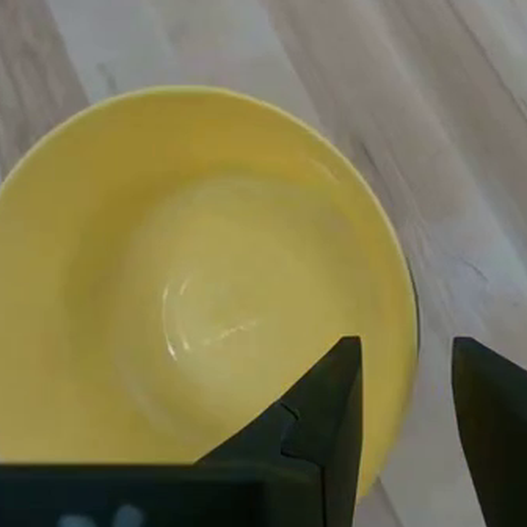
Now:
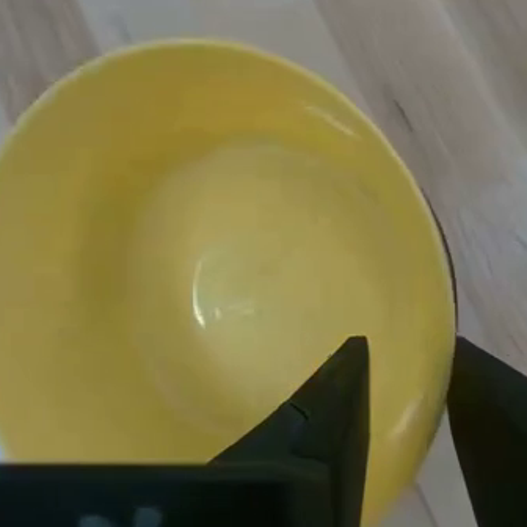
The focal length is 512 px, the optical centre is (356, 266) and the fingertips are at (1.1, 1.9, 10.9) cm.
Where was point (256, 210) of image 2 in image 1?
[239, 238]
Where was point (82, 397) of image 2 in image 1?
[73, 409]
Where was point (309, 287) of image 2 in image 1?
[287, 308]
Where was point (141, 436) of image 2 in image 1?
[123, 449]
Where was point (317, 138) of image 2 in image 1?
[295, 171]
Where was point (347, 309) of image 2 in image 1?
[321, 328]
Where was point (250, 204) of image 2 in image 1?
[233, 232]
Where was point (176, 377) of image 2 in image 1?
[161, 392]
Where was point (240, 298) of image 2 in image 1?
[221, 319]
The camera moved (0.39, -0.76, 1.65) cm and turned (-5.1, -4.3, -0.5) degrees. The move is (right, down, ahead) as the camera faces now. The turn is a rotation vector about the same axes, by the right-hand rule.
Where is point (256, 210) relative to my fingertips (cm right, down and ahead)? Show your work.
Match in image 1: (239, 238)
Lens distortion: small
Corrected for the turn = (239, 238) rotated by (5.1, 4.3, 0.5) degrees = (278, 192)
Parallax in x = 278 - 256 = 22 px
Pixels from centre = 278 - 356 = -78 px
Depth = (focal length * move right - pixels from centre * move ahead) / parallax = (512 * 0.39 - (-78) * 1.65) / 22 = (199.68 - (-128.7)) / 22 = 328.38 / 22 = 14.9 cm
Right of the camera = (x - centre x) * depth / focal length = (256 - 356) * 14.9 / 512 = -2.9 cm
Down from the camera = (y - centre y) * depth / focal length = (210 - 266) * 14.9 / 512 = -1.6 cm
Offset = (right, down, depth) - fingertips = (-2.9, -1.6, 14.9) - (1.1, 1.9, 10.9) = (-4.0, -3.5, 4.0) cm
Between the fingers? no
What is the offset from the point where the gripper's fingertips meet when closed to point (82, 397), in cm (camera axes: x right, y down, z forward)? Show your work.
Match in image 1: (73, 409)
Lens distortion: small
Corrected for the turn = (73, 409) rotated by (5.1, 4.3, 0.5) degrees = (125, 354)
Parallax in x = 125 - 82 = 43 px
Pixels from centre = 125 - 356 = -231 px
Depth = (focal length * move right - pixels from centre * move ahead) / parallax = (512 * 0.39 - (-231) * 1.65) / 43 = (199.68 - (-381.15)) / 43 = 580.83 / 43 = 13.5 cm
Right of the camera = (x - centre x) * depth / focal length = (82 - 356) * 13.5 / 512 = -7.2 cm
Down from the camera = (y - centre y) * depth / focal length = (397 - 266) * 13.5 / 512 = 3.5 cm
Offset = (right, down, depth) - fingertips = (-7.2, 3.5, 13.5) - (1.1, 1.9, 10.9) = (-8.3, 1.6, 2.6) cm
Between the fingers? no
